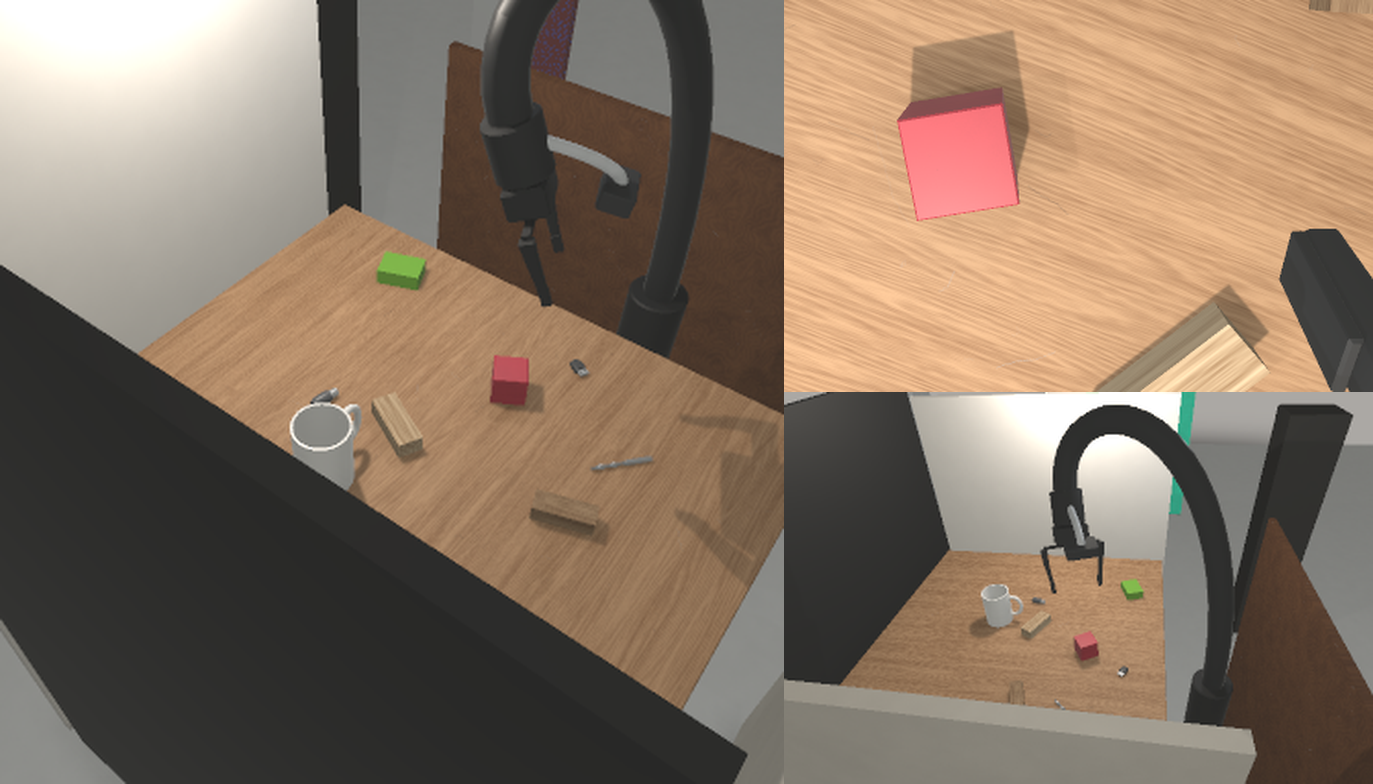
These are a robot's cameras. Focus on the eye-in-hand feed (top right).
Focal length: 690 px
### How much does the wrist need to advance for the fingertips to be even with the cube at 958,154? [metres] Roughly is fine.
0.16 m

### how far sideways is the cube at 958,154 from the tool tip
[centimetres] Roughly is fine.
2 cm to the left

